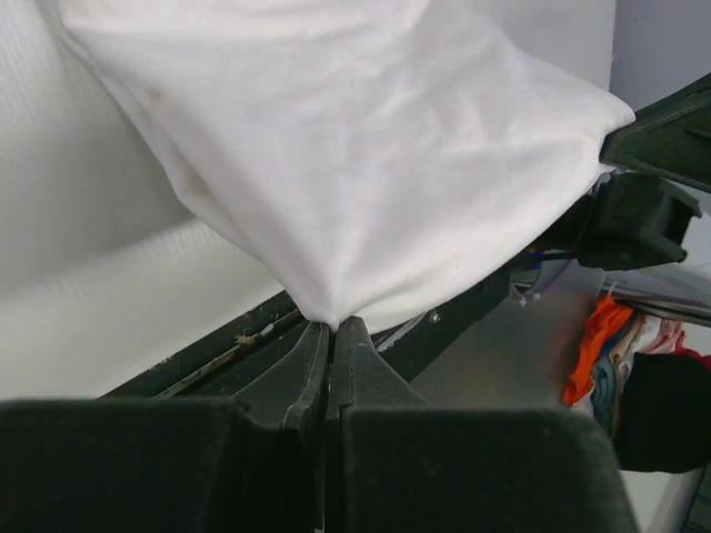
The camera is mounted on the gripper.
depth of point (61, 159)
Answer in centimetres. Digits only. 18.5
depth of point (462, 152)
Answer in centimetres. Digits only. 19.2
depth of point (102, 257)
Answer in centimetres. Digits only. 20.5
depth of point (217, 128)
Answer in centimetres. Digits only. 15.5
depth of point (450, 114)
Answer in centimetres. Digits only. 20.3
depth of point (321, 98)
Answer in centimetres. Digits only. 19.1
